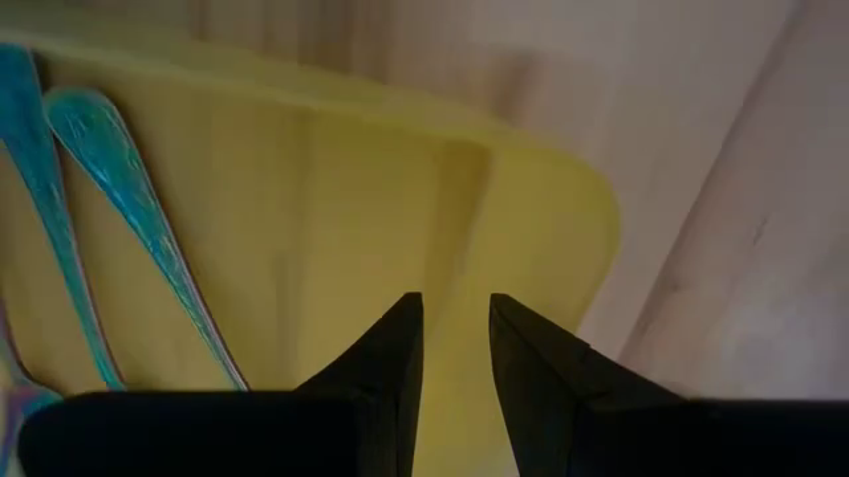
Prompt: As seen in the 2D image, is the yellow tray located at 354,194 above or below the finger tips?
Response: above

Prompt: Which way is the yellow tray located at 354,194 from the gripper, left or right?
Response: left

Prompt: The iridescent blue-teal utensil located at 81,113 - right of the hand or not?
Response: no

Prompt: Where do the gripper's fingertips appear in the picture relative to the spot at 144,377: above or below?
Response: above

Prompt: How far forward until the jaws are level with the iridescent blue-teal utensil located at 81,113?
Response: 3.1 cm

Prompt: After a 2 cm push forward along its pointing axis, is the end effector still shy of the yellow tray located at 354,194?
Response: yes

